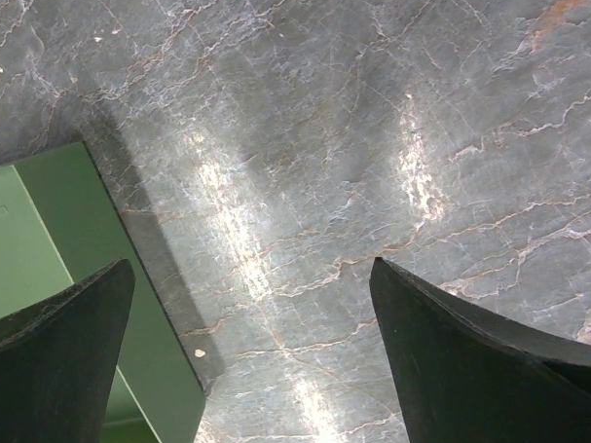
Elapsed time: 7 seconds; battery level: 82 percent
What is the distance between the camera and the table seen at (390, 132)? approx. 21.0 cm
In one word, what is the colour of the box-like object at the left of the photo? Green
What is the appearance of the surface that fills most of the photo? Grey, veined and stone-like
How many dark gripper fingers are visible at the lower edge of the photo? Two gripper fingers
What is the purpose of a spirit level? A spirit level is used to check whether a surface is perfectly horizontal or vertical.
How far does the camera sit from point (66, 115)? approx. 21.8 cm
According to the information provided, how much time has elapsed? 7 seconds
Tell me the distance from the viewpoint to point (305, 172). approx. 22.0 cm
